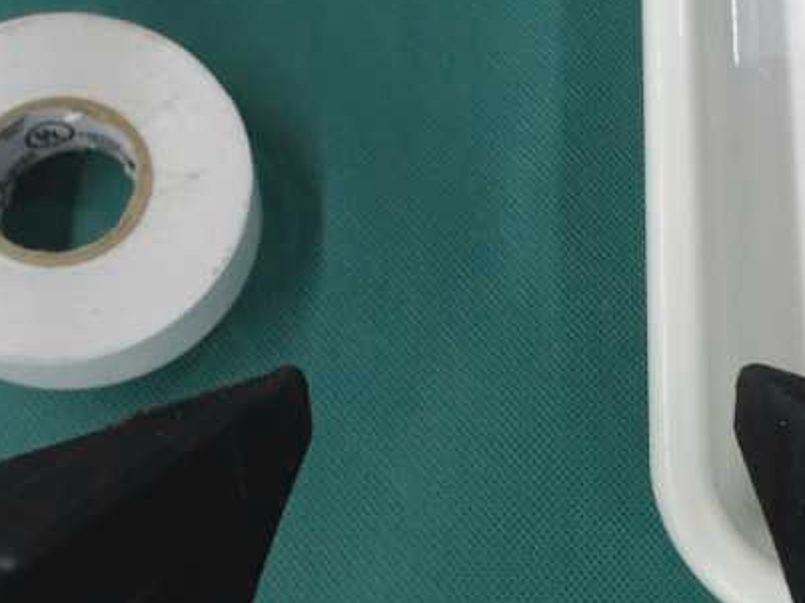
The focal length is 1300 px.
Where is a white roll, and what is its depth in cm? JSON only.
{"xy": [30, 88], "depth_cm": 25.9}
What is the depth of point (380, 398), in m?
0.267
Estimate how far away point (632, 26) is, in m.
0.298
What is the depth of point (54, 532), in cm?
9.5
